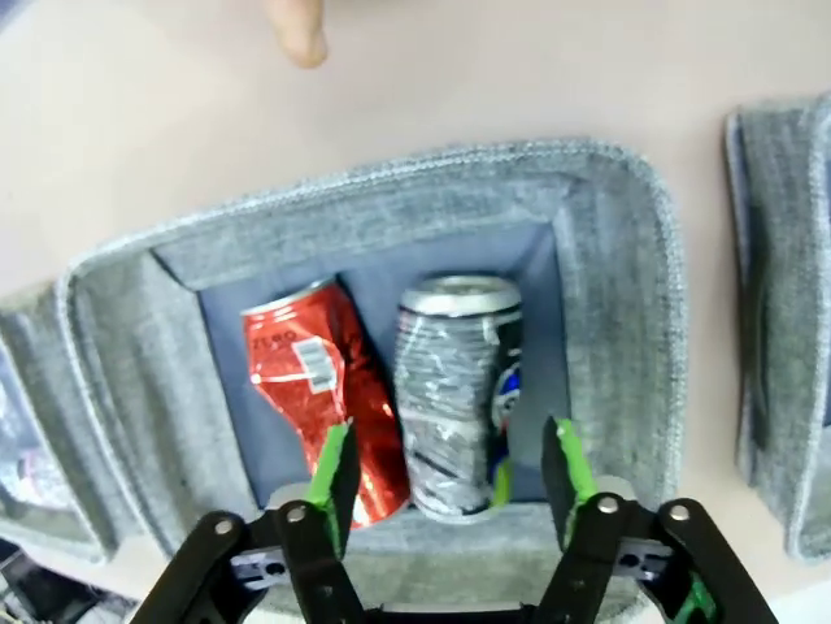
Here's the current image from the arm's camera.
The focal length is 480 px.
If a robot that mixes up left and right were told to grab the one on the left in this view, which of the red can at pixel (x=313, y=385) or the dark can at pixel (x=453, y=376) would it grab?
Answer:
the dark can
Explaining to a person looking back at the camera: is the red can at pixel (x=313, y=385) on their right or left relative to the dark can at pixel (x=453, y=376)?
Answer:
right
